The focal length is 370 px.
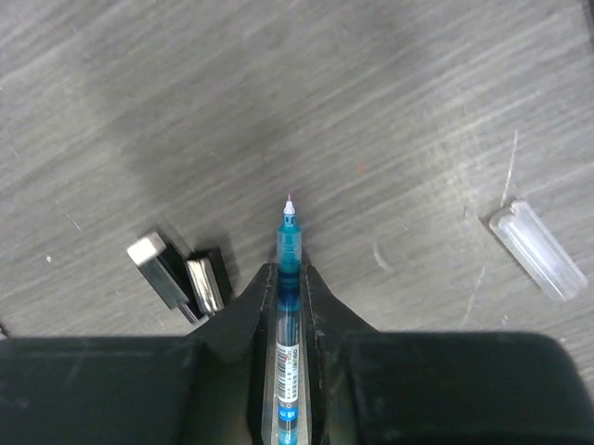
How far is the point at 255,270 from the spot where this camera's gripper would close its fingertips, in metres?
0.013

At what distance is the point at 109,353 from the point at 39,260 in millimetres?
157

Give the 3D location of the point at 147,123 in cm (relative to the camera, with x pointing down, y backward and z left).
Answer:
(-3.9, -13.7, 5.5)

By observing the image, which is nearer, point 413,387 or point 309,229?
point 413,387

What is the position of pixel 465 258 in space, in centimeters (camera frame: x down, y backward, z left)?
(1.2, -14.3, -6.8)

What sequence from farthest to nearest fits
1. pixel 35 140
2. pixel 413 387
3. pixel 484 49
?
1. pixel 35 140
2. pixel 484 49
3. pixel 413 387

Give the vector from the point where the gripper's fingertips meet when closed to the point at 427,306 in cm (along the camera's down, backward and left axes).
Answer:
(1.5, -0.1, -5.8)

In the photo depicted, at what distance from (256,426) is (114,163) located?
0.115m

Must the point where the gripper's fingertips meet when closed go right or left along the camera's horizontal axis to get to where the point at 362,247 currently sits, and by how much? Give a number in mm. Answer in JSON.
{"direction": "right", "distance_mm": 30}

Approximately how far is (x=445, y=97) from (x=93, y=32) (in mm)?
127

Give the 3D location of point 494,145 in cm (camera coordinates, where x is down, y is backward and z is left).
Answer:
(-2.9, -12.9, -7.2)

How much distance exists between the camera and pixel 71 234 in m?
0.154

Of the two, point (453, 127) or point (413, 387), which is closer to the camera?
point (413, 387)

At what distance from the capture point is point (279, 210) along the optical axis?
5.64 inches

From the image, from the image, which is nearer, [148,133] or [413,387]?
[413,387]

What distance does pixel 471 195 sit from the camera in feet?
0.444

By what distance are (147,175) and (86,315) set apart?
7.5 cm

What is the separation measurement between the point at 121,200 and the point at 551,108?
0.163 metres

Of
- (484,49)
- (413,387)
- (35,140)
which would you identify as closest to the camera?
(413,387)

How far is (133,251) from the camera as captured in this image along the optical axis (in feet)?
0.470

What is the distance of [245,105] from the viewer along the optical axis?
0.132 metres

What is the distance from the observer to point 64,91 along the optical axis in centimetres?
13.6

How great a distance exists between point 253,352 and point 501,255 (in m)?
0.117

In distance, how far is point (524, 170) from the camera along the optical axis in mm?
131

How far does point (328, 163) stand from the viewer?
0.447 ft

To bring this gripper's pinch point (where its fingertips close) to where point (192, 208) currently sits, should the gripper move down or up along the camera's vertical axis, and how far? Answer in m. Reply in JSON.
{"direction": "up", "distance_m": 0.025}

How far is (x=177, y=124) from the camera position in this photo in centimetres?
13.6
